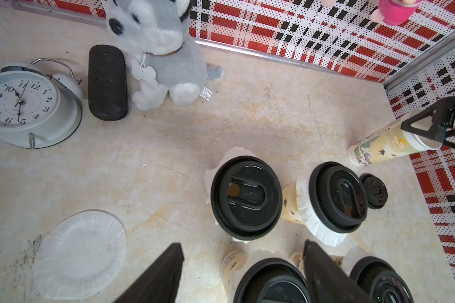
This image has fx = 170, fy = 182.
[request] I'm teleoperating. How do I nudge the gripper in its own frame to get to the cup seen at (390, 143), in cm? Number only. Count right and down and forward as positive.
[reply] 33.0, 7.0, 29.3
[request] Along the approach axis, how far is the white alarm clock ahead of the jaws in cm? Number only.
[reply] 22.7
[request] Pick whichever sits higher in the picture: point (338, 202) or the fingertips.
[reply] point (338, 202)
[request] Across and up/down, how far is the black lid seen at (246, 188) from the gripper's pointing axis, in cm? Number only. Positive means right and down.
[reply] 0.4, 3.4
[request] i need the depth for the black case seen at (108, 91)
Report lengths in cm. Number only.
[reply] 33.3
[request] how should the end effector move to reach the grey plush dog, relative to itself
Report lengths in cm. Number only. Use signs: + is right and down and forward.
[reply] -13.0, -12.7, 22.5
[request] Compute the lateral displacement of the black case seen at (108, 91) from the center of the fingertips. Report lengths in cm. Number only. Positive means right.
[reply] -25.7
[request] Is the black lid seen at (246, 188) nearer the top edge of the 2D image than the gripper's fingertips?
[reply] yes
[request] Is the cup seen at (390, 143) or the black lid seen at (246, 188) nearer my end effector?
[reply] black lid
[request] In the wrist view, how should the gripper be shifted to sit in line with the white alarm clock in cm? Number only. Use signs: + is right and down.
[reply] -33.8, -2.8
